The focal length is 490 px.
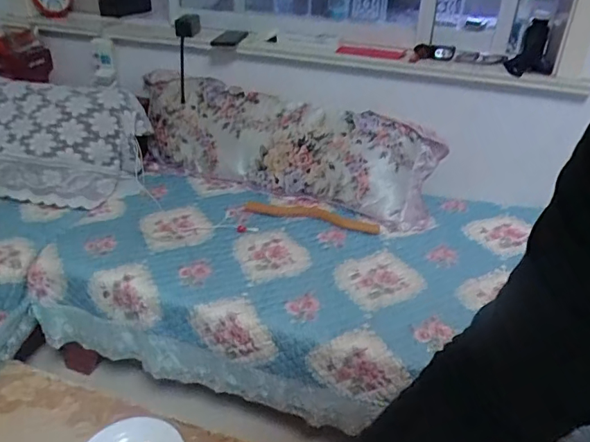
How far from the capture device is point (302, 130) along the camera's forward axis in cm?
151.2

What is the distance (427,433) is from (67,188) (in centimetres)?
132.0

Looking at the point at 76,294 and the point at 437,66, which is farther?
the point at 437,66

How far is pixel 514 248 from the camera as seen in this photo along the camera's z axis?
126.8 centimetres

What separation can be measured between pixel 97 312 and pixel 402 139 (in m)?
0.961

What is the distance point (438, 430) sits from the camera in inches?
14.84

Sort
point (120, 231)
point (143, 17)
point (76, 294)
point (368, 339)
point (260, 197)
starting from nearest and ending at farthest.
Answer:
point (368, 339), point (76, 294), point (120, 231), point (260, 197), point (143, 17)

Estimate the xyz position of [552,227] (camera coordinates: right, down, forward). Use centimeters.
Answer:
(16.3, 0.4, 30.4)

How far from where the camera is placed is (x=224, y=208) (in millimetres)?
1501

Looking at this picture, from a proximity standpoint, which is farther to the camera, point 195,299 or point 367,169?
point 367,169

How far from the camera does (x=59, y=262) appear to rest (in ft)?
4.121

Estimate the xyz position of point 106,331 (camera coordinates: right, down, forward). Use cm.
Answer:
(-48.3, 28.3, 126.3)

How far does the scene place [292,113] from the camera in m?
1.528

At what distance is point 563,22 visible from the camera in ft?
4.611

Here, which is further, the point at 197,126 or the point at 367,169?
the point at 197,126

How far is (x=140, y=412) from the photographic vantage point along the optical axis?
2.461ft

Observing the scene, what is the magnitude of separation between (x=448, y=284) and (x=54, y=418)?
856mm

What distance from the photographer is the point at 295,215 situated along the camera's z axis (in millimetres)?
1441

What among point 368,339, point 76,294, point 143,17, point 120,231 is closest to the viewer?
point 368,339

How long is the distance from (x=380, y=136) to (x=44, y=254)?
0.977 metres

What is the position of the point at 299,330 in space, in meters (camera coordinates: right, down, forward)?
(0.011, 0.236, 1.048)

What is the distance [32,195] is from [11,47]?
0.621m

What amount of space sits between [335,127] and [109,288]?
30.70 inches
